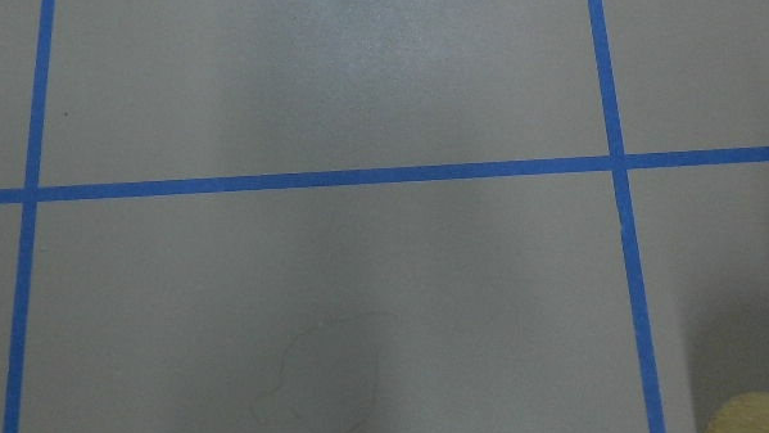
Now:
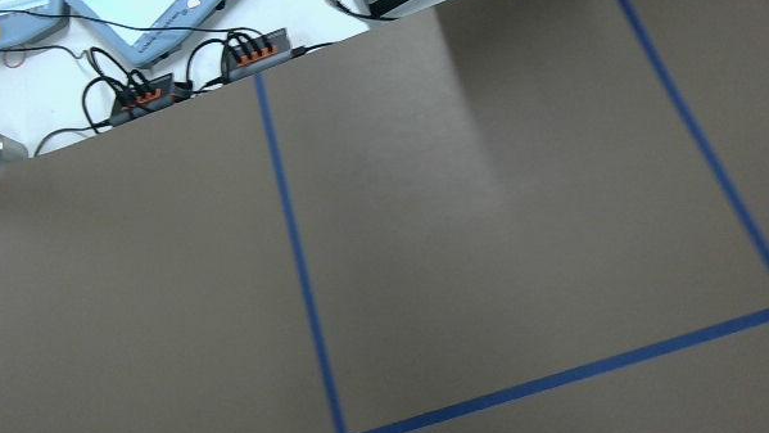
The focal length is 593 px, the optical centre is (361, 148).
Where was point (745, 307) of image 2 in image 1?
[565, 150]
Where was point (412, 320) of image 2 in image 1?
[171, 73]
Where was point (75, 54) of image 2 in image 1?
out of view
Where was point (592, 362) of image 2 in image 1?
[369, 170]
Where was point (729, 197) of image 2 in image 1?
[595, 24]
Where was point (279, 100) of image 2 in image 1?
out of view
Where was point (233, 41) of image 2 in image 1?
out of view
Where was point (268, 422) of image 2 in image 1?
out of view
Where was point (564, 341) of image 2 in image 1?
[345, 138]
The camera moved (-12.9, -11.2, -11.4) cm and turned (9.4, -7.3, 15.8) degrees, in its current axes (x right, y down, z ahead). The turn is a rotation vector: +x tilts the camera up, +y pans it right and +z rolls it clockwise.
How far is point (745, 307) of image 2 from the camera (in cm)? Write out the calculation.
Same point in image 1: (565, 150)
Lens distortion: small
Without the rotation = (565, 150) rotated by (-9.4, 7.3, -15.8) degrees = (661, 179)
Disparity in y = 179 - 307 = -128 px
Pixels from centre = 179 - 148 = 31 px
Depth = (focal length * move down - pixels from centre * move ahead) / disparity = (593 * (-11.2) - 31 * (-11.4)) / (-128) = (-6641.6 - (-353.4)) / (-128) = -6288.2 / (-128) = 49.1 cm
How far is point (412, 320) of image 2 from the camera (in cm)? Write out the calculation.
Same point in image 1: (171, 73)
Lens distortion: small
Without the rotation = (171, 73) rotated by (-9.4, 7.3, -15.8) degrees = (251, 213)
Disparity in x = 251 - 412 = -161 px
Pixels from centre = 251 - 361 = -110 px
Depth = (focal length * move right - pixels from centre * move ahead) / disparity = (593 * (-12.9) - (-110) * (-11.4)) / (-161) = (-7649.7 - 1254) / (-161) = -8903.7 / (-161) = 55.3 cm
